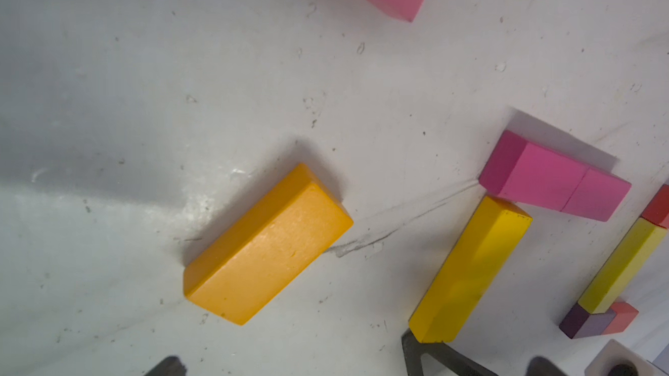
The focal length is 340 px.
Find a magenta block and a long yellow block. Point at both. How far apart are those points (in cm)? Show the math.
Magenta block: at (527, 174), depth ≈ 16.5 cm
Long yellow block: at (645, 235), depth ≈ 28.0 cm
Gap in the image plane ≈ 16.0 cm
Depth gap = 28.0 - 16.5 = 11.5 cm
Total distance = sqrt(gap in the image plane^2 + depth gap^2) = sqrt(16.0^2 + 11.5^2) = 19.7 cm
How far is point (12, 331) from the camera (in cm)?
11.4
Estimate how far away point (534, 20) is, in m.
0.14
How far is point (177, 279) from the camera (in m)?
0.13
